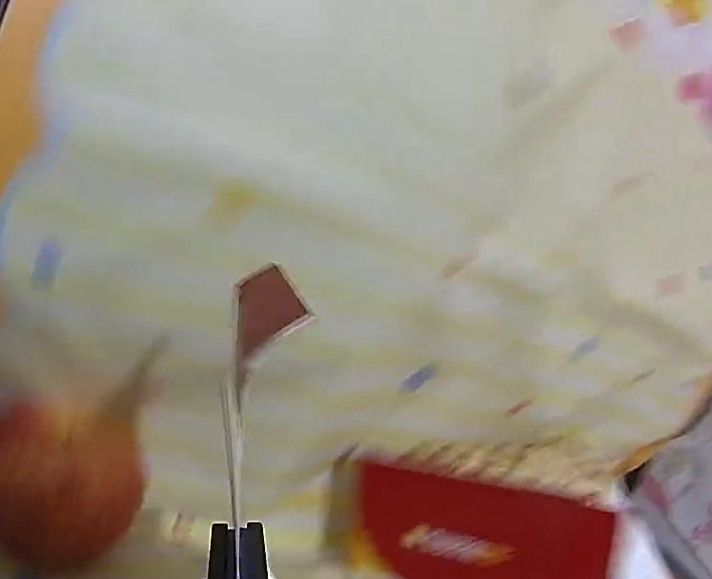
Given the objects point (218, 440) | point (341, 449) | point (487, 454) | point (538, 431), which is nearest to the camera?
point (218, 440)

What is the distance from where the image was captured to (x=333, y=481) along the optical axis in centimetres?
31.9

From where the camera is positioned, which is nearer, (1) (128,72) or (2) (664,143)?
(1) (128,72)

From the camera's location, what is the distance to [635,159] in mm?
344

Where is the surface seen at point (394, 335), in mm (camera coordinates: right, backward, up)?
(18, -278, -21)

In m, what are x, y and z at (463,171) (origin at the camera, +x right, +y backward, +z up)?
(0.049, -0.260, 0.054)

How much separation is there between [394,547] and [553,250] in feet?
0.592

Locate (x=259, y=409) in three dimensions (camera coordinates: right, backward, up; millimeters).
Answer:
(-45, -272, -57)

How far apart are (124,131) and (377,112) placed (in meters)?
0.099

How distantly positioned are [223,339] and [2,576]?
14.2cm

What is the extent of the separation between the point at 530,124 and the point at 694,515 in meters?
0.654

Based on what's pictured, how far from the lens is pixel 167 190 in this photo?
0.686 feet

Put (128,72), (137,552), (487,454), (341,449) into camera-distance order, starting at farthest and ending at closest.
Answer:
(487,454), (341,449), (137,552), (128,72)

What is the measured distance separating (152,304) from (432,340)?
139 mm

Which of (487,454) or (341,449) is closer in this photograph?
(341,449)

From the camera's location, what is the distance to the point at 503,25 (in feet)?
0.836

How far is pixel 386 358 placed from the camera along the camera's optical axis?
0.936 ft

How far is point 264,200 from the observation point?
0.739 ft

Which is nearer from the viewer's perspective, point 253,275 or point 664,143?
point 253,275

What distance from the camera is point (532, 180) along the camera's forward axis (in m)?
0.285

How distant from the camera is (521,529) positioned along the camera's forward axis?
9.81 inches

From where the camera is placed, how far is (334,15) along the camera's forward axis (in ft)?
0.714
